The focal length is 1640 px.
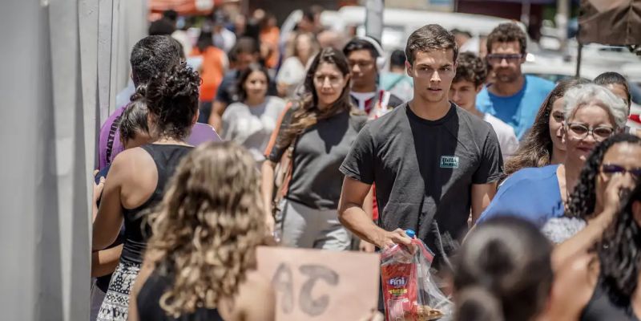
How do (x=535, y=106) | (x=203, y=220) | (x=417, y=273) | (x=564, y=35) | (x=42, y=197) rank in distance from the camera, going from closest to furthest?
(x=203, y=220)
(x=42, y=197)
(x=417, y=273)
(x=535, y=106)
(x=564, y=35)

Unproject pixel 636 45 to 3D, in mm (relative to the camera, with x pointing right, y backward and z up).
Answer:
(2412, -12540, 877)

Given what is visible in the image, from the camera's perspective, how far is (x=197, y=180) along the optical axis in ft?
16.4

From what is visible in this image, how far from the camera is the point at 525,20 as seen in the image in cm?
4934

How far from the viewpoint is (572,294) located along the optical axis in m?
5.07

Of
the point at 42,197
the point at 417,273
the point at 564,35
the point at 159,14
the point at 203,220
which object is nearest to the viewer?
the point at 203,220

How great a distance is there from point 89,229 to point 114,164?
14.5 inches

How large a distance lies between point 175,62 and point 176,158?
1.72 metres

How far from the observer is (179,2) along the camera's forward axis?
37.2m

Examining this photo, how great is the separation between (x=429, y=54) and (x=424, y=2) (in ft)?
119

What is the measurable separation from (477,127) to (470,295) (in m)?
4.25

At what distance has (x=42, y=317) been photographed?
611 cm

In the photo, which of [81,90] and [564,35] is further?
[564,35]

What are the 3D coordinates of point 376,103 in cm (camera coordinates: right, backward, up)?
(43, -1243, 43)

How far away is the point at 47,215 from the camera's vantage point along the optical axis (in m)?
6.12

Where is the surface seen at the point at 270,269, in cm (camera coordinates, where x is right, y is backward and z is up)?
(-16, -527, -35)

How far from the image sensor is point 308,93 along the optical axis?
11.7 meters

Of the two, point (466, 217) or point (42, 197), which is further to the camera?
point (466, 217)

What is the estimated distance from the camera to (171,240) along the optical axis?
5.08 metres

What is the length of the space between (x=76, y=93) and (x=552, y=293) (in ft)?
6.89

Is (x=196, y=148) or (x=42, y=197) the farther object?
(x=42, y=197)

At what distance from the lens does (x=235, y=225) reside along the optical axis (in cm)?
498

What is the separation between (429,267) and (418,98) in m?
0.94
